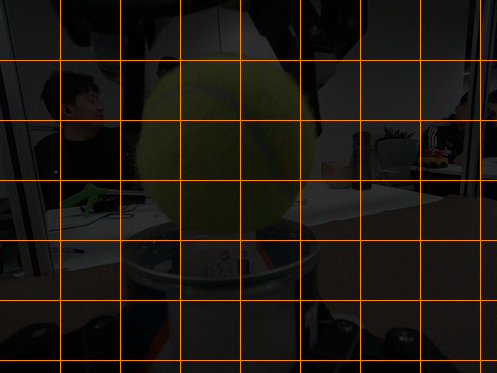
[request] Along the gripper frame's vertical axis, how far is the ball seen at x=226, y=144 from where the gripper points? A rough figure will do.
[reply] 81 millimetres up.
